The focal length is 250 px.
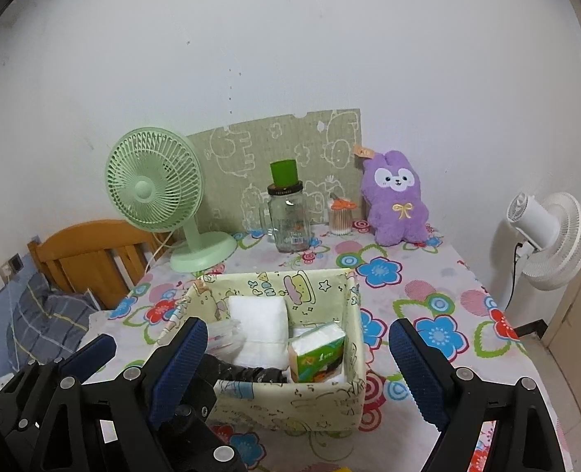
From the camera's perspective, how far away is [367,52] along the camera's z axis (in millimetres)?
461

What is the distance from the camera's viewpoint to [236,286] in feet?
0.999

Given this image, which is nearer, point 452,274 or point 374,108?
point 452,274

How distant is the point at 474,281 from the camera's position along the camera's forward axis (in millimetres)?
349

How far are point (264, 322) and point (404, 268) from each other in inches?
11.10

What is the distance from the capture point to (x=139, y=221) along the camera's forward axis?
445 millimetres

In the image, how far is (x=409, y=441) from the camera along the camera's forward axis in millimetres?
163

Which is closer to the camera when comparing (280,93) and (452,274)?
(452,274)

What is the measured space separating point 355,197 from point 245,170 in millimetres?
285

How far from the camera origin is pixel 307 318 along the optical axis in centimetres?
30.2

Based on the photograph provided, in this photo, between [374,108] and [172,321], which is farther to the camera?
[374,108]

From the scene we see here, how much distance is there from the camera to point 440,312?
1.012ft

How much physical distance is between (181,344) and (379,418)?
0.223 metres

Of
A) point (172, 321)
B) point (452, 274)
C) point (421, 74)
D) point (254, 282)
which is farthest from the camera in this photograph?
point (421, 74)

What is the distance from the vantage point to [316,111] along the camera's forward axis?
21.28 inches

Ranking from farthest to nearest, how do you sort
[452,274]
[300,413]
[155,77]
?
[155,77], [452,274], [300,413]

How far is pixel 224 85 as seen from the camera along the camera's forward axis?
1.713ft

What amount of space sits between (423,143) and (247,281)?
537 millimetres

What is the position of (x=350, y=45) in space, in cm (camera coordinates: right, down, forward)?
(13.4, -45.0, 45.7)

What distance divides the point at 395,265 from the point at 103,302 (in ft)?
3.587

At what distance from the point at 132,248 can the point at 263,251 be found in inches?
18.60

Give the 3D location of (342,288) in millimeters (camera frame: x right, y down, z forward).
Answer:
(60, 60, 283)

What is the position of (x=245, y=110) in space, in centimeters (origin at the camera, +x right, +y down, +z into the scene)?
(-10.8, -30.3, 55.0)
